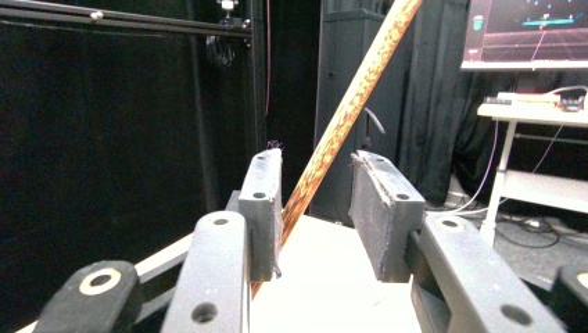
**Question:** Tell me if point column 448, row 65 is beyond 0.8 m from the camera.
a: No b: Yes
**Answer:** b: Yes

**Question:** Depth to point column 402, row 82, please.
a: 1.8 m b: 1.1 m c: 0.4 m d: 0.6 m
**Answer:** a: 1.8 m

**Question:** How far is it from point column 247, row 211 over to point column 526, row 242?
a: 1.3 m b: 0.6 m c: 0.9 m d: 2.0 m
**Answer:** d: 2.0 m

**Question:** between point column 247, row 211 and point column 526, row 242 which is further from camera
a: point column 526, row 242 b: point column 247, row 211
**Answer:** a: point column 526, row 242

**Question:** In this picture, how far from the camera is point column 22, row 190?
a: 0.8 m b: 2.1 m c: 1.3 m d: 3.3 m
**Answer:** a: 0.8 m

**Question:** Is point column 551, row 126 at less than 0.9 m from the camera?
a: No b: Yes
**Answer:** a: No

